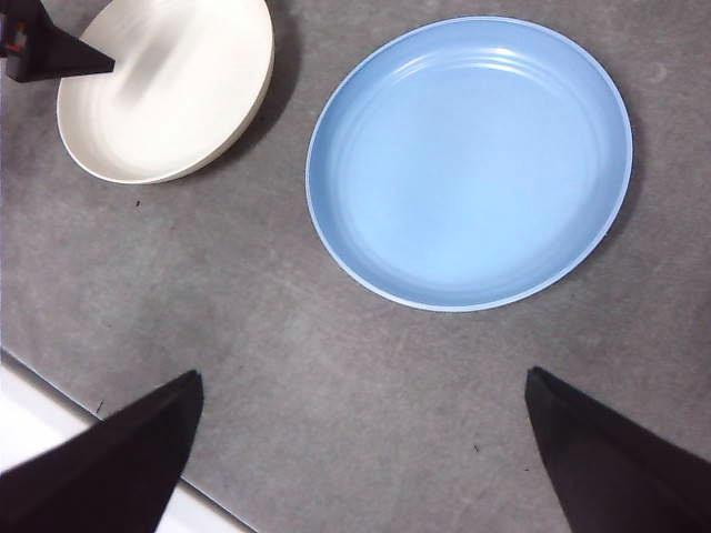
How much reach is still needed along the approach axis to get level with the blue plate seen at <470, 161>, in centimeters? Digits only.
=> 23.3
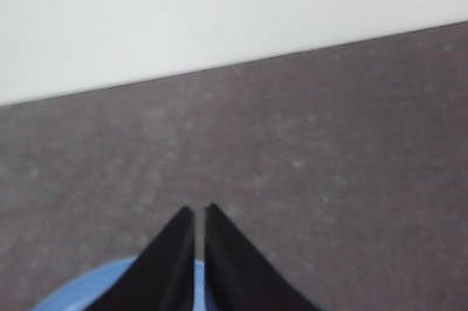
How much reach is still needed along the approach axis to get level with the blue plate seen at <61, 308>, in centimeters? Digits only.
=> 23.1
